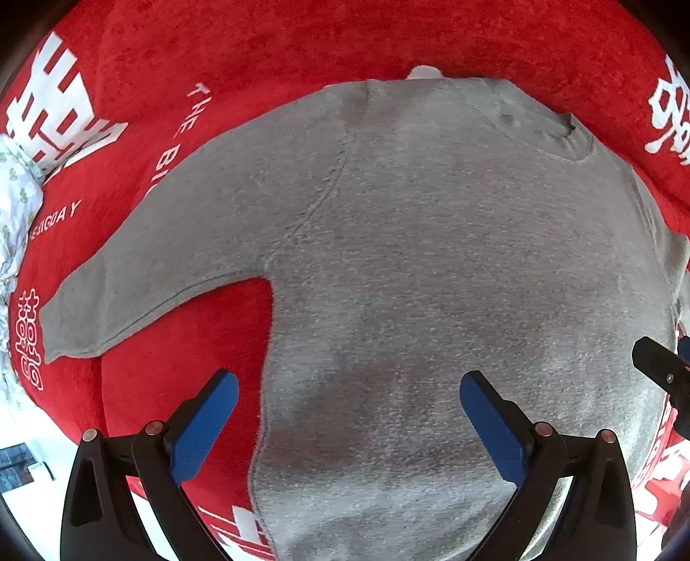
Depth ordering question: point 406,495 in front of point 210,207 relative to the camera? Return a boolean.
true
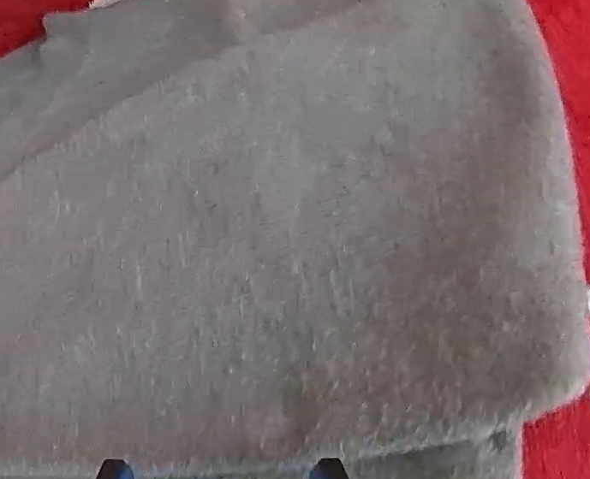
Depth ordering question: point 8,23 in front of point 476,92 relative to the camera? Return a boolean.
false
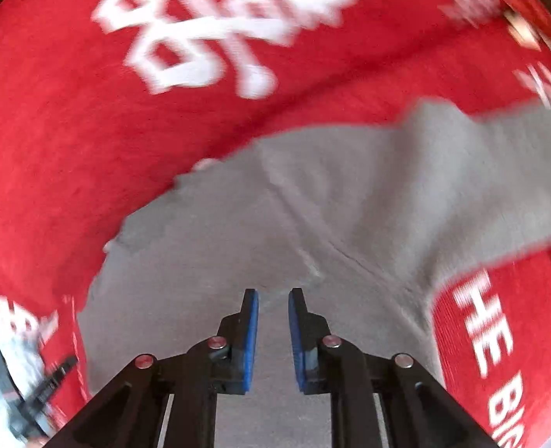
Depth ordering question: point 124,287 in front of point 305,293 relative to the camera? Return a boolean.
false
